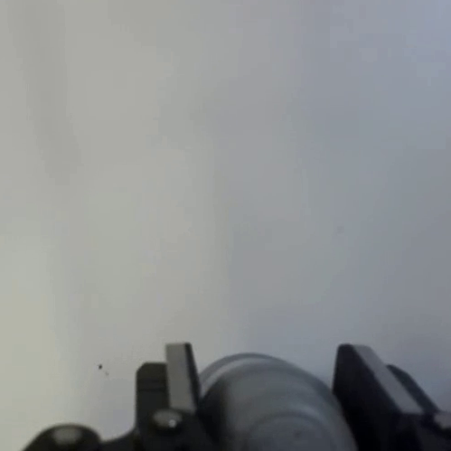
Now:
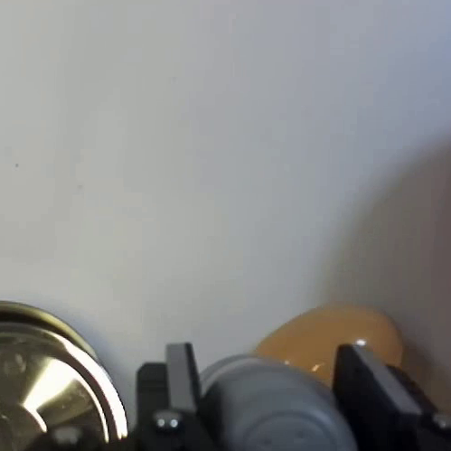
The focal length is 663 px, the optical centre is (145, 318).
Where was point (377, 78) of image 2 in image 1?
out of view
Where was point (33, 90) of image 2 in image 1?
[146, 309]
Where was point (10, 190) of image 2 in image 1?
out of view
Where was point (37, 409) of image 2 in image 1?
out of view
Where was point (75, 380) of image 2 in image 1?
out of view
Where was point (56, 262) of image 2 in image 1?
out of view
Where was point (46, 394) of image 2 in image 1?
out of view
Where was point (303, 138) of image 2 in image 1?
out of view
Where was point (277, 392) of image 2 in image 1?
moved
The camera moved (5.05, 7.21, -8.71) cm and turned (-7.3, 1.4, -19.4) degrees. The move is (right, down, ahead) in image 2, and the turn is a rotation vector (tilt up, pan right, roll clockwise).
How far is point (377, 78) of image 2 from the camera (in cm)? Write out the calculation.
Match in image 1: out of view, so can't triangulate
Depth by eye ≈ 28.6 cm
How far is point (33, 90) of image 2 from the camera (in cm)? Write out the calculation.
Match in image 1: (146, 309)
Lens distortion: small
Without the rotation = (146, 309) rotated by (7.3, -1.4, 19.4) degrees = (147, 224)
Parallax in y = 224 - 90 = 134 px
Pixels from centre = 224 - 318 = -94 px
Depth = (focal length * move down - pixels from centre * move ahead) / parallax = (663 * 7.21 - (-94) * (-8.71)) / 134 = (4780.23 - 818.74) / 134 = 3961.49 / 134 = 29.6 cm
